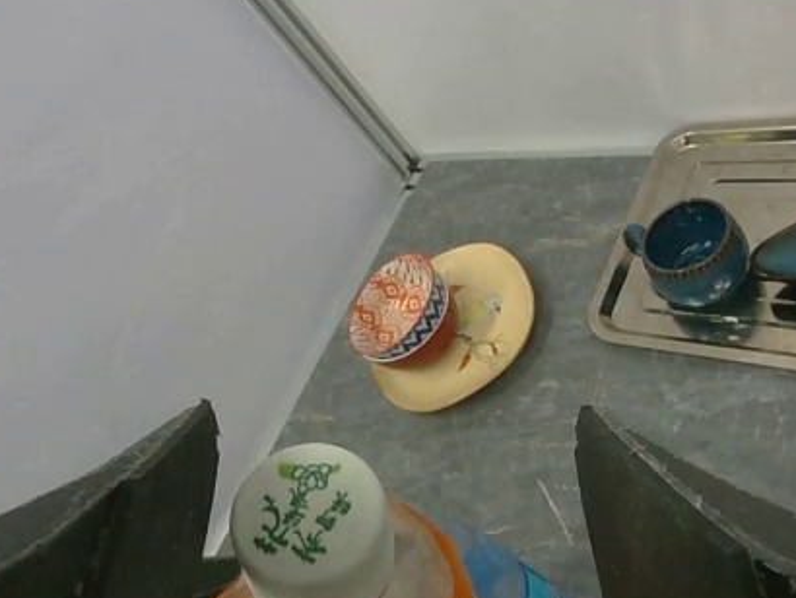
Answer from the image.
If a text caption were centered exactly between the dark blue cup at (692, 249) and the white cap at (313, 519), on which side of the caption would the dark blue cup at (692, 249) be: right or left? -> right
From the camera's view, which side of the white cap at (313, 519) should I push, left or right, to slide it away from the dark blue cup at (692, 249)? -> right
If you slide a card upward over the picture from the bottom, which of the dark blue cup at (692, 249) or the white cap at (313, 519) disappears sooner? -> the white cap
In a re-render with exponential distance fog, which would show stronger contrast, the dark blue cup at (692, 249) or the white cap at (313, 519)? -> the white cap
